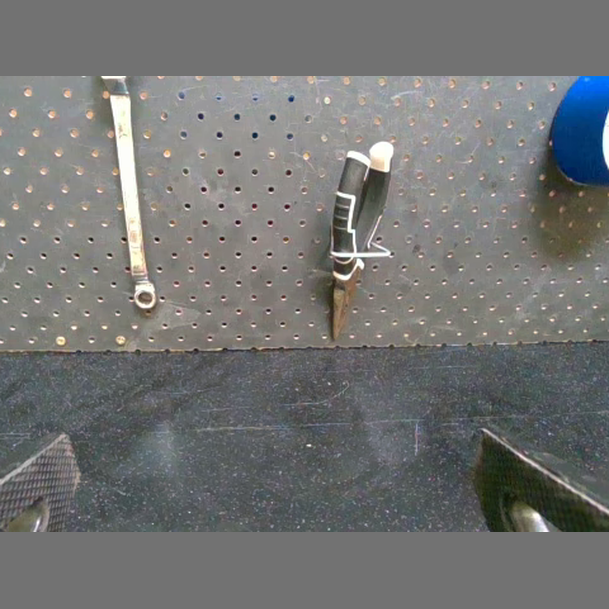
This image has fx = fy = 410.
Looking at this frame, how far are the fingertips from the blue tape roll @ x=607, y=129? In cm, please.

33

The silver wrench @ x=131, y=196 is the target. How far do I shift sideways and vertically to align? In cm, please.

left 12, up 1

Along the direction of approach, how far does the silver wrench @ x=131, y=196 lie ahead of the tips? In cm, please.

24

